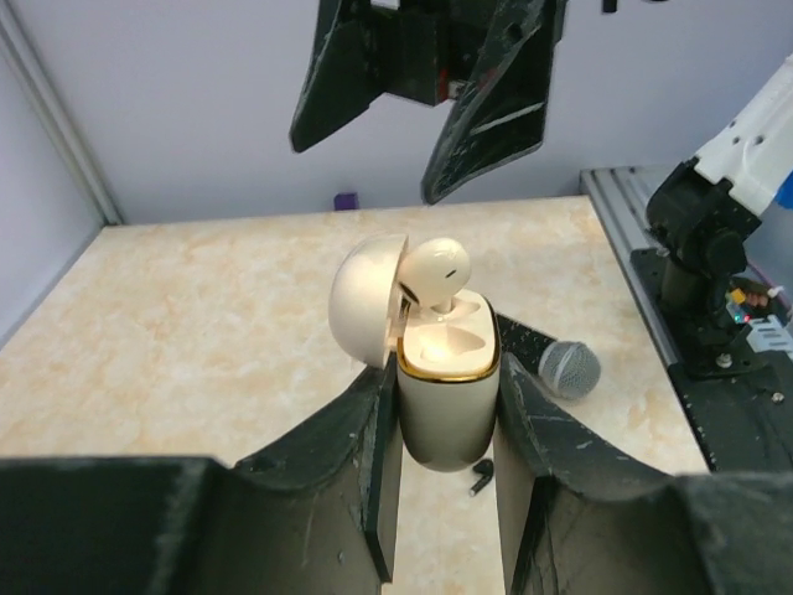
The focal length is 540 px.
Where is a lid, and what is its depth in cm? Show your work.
Pixel: (366, 296)
Edges: (355, 357), (375, 237)
Span in pixels = √((375 − 355)² + (357 − 237)²) = 122 px
Physical span ≈ 2.6 cm
Depth = focal length × physical span / span in pixels = 540 × 2.6 / 122 = 11.5 cm
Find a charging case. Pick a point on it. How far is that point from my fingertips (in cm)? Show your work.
Where the fingertips would meet: pixel (445, 367), depth ≈ 14.9 cm
Charging case: pixel (446, 343), depth ≈ 11.7 cm
Ahead = object depth − fingertip depth = 11.7 − 14.9 = -3.2 cm
Right of the fingertips ≈ 0.0 cm
Down from the fingertips ≈ -0.9 cm
Straight-line distance = √(ahead² + right² + down²) = √((-3.2)² + 0.0² + (-0.9)²) = 3.3 cm
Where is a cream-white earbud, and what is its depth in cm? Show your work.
Pixel: (435, 265)
Edges: (416, 303), (452, 239)
Span in pixels = √((452 − 416)² + (303 − 239)²) = 73 px
Physical span ≈ 1.7 cm
Depth = focal length × physical span / span in pixels = 540 × 1.7 / 73 = 12.6 cm
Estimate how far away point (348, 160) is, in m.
0.798
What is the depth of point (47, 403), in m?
0.525
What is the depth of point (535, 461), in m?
0.075
